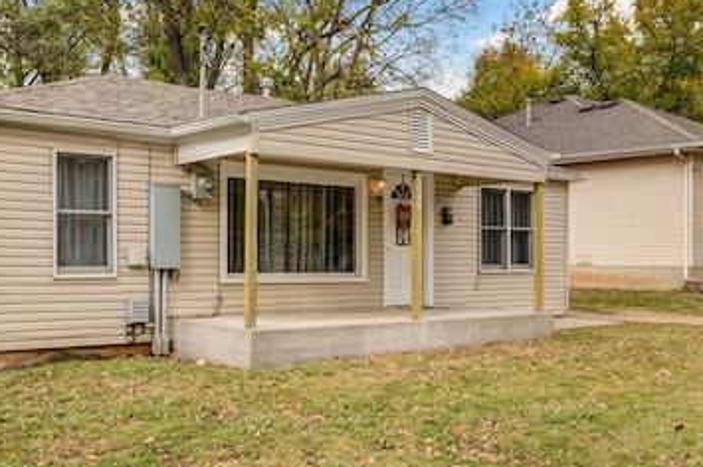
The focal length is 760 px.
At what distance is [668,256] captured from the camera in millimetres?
18139

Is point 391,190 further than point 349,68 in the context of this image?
No

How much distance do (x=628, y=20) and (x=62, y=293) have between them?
91.3 ft

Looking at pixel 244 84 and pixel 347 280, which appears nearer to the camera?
pixel 347 280

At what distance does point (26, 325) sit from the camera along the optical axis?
8046mm

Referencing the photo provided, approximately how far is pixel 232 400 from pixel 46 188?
3.45 metres

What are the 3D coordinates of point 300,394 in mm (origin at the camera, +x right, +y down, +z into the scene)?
(-482, 1489, 6966)

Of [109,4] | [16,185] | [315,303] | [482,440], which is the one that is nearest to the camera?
[482,440]

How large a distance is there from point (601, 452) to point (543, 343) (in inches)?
203

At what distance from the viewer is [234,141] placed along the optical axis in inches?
331

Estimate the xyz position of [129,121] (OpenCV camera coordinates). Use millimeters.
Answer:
(-2621, -1322, 8794)

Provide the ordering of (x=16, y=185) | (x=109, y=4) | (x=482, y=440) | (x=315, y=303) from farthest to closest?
(x=109, y=4) → (x=315, y=303) → (x=16, y=185) → (x=482, y=440)

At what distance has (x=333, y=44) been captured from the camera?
22224 mm

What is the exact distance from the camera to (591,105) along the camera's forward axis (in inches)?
879

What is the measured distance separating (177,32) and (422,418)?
17.1 metres

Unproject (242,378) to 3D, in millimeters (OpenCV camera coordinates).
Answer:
(-1107, 1472, 7586)

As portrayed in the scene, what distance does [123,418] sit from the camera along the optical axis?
20.0ft

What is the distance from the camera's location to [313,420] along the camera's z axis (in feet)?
20.1

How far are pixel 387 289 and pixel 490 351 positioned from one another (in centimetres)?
208

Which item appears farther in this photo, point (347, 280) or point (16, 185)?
point (347, 280)

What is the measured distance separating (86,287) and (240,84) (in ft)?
49.7

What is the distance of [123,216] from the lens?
28.9 feet

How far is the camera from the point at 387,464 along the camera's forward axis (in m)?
5.10
